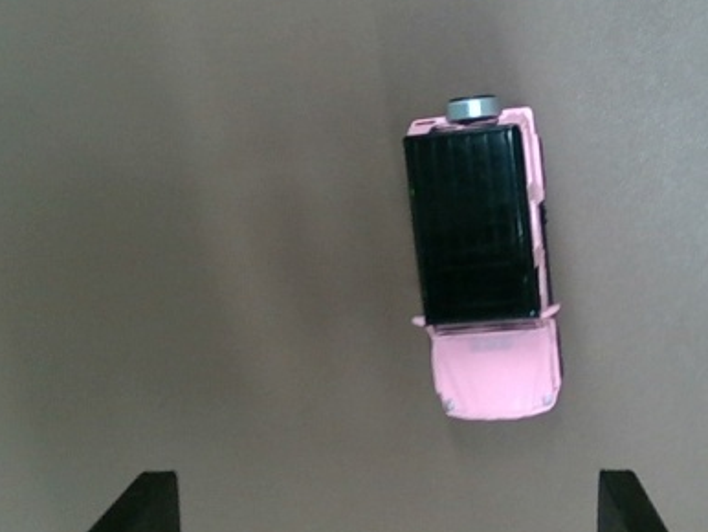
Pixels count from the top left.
> From the surface at (200, 472), how far is the jeep at (481, 265)? Round it. Don't guess: give none if it isn't shown.
~19 cm
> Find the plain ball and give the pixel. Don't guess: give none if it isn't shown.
none
> Estimate depth: the surface at (299, 96). Round it.
~31 cm
> How much distance lies between the surface at (265, 248) and the surface at (613, 285), point to point? Round it.
~15 cm
